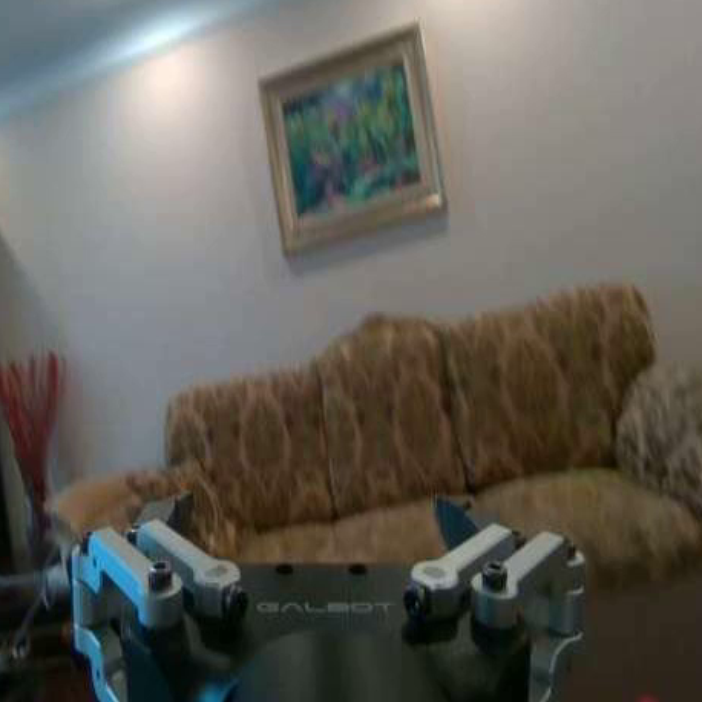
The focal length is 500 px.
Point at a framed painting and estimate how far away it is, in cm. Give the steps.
Position in the image: (348, 114)
Opposite edges: (270, 152), (433, 126)
Size in pixels = √((433 − 270)² + (152 − 126)²) = 165 px
Actual size ≈ 77.4 cm
Distance = focal length × actual size / size in pixels = 500 × 77.4 / 165 = 234.5 cm
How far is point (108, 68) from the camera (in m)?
2.68
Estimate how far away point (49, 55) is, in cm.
271.5
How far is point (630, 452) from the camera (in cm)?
168.2
